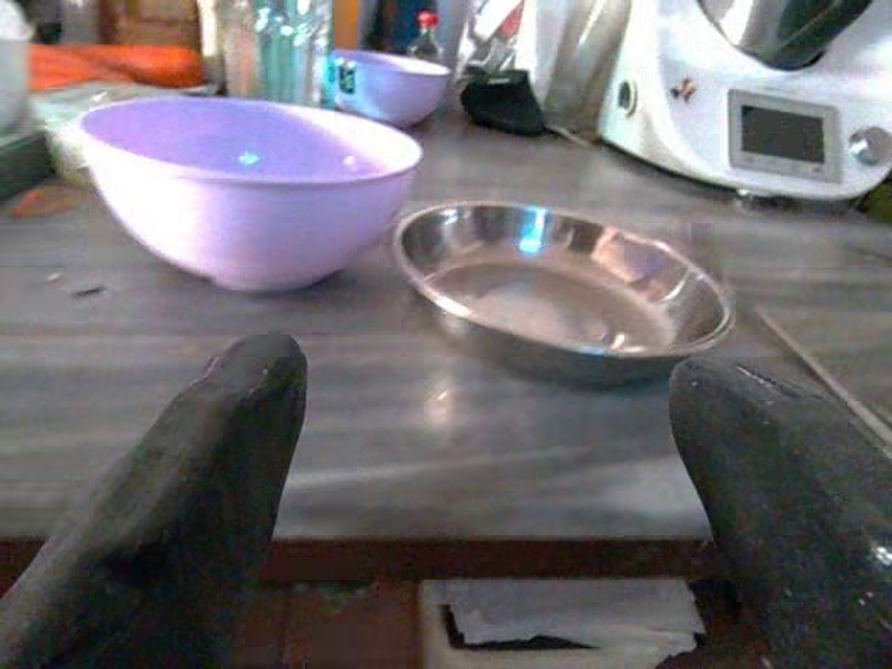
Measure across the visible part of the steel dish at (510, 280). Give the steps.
Actual size ≈ 14.0 cm
Edge pixels: (391, 244), (715, 344)
Apparent size = √((715 - 391)² + (344 - 244)²) = 339 px
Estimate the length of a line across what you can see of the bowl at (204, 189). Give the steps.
Actual size ≈ 11.2 cm
Edge pixels: (90, 174), (394, 214)
Apparent size = √((394 - 90)² + (214 - 174)²) = 307 px
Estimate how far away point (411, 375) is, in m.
0.216
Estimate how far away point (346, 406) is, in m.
0.195
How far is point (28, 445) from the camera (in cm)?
16.0
